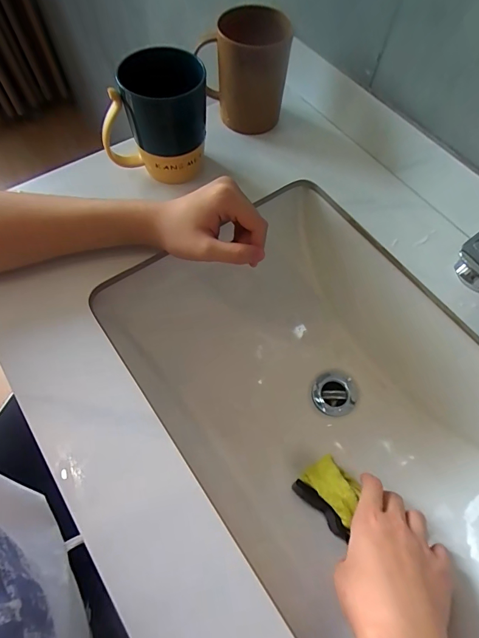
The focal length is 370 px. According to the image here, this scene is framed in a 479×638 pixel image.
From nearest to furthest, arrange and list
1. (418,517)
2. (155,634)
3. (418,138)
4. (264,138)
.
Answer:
(155,634)
(418,517)
(418,138)
(264,138)

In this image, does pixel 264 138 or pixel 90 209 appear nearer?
pixel 90 209

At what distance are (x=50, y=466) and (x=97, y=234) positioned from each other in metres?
0.221

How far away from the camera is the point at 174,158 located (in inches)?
15.68

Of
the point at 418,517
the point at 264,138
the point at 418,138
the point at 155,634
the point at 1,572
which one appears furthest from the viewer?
the point at 264,138

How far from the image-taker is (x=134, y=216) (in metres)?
0.357

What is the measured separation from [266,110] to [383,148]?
14.9cm

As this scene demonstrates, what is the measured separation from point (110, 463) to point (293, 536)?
199 mm

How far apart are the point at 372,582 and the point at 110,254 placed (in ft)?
1.195

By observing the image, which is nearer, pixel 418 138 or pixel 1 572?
pixel 1 572

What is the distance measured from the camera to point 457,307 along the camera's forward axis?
379 millimetres

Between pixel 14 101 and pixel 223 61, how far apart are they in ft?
6.160

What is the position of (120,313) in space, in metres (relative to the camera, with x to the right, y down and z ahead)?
(-0.127, -0.006, 0.389)

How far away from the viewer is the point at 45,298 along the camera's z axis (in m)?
0.370

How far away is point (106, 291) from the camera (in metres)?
0.382

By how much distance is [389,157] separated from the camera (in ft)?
1.451

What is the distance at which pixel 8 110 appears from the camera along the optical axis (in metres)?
1.760

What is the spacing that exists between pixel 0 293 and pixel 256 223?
26.7cm

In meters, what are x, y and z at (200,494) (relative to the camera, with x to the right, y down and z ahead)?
(-0.031, 0.141, 0.293)

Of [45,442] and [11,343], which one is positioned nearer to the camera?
[45,442]

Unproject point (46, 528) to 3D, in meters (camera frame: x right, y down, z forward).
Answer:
(-0.230, 0.249, 0.435)

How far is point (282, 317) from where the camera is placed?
472 mm

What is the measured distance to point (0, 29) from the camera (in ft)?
5.636
